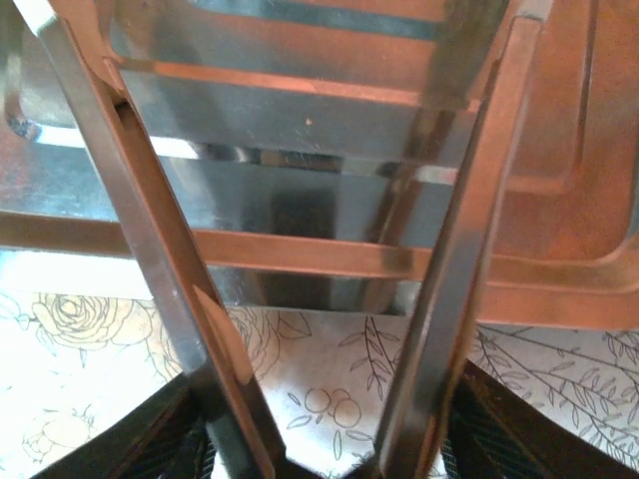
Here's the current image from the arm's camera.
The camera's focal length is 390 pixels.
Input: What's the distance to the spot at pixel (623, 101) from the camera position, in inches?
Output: Around 5.0 inches
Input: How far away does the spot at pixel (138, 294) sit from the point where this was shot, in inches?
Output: Around 4.4 inches
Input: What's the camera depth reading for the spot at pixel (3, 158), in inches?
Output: Around 4.4 inches
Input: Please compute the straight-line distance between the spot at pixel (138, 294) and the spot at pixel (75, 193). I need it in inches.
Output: Around 1.4 inches
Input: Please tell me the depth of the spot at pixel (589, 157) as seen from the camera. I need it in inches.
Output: Around 5.0 inches
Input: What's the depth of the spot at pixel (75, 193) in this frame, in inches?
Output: Around 4.5 inches
